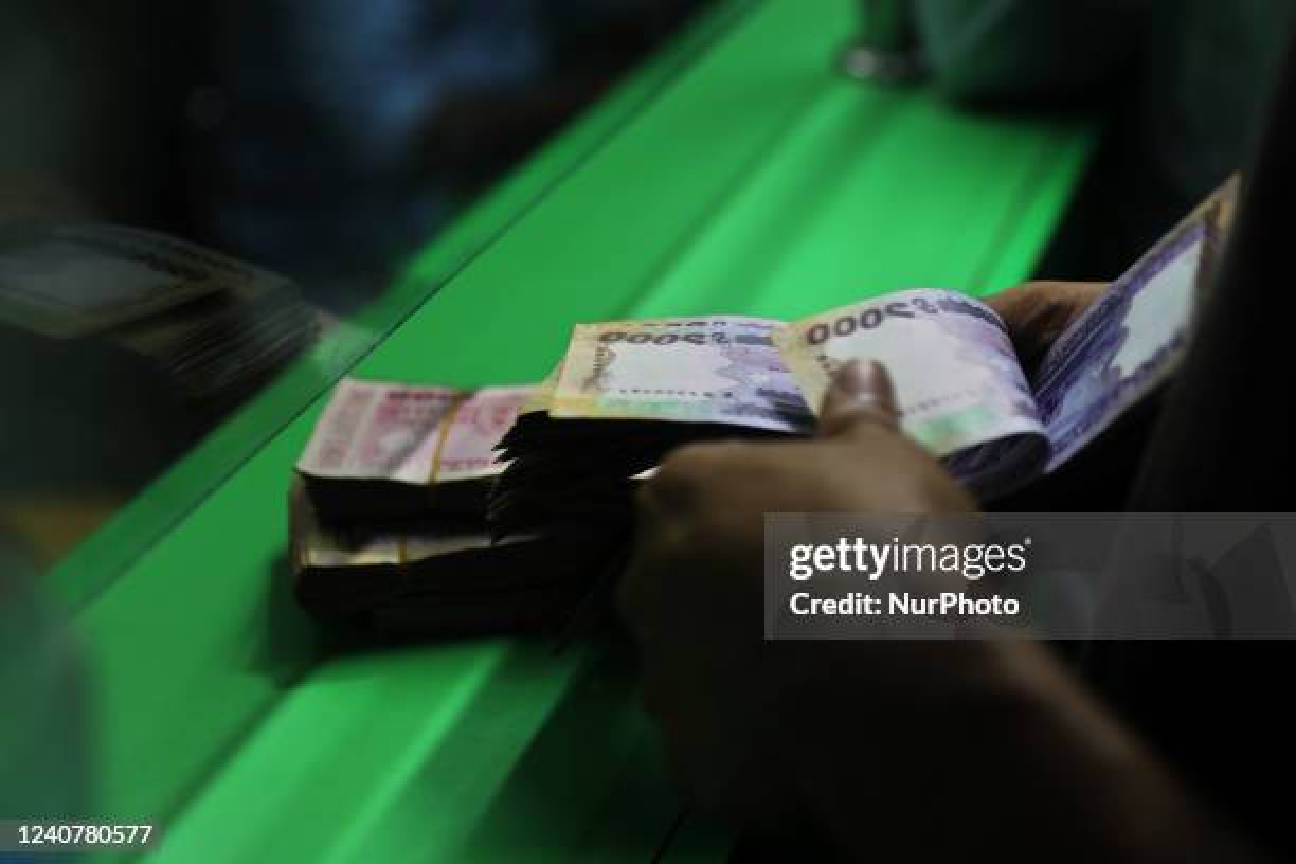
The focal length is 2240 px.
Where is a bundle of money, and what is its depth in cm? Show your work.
Position in the image: (422, 517)
Endpoints: (314, 430), (555, 623)
Span in pixels = √((555 − 314)² + (623 − 430)²) = 309 px
Real span ≈ 9.0 cm
Distance from the camera = focal length × real span ÷ span in pixels = 2240 × 9.0 ÷ 309 = 65.2 cm
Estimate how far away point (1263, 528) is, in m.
0.480
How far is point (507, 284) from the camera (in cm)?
72.2
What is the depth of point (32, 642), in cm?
58.3
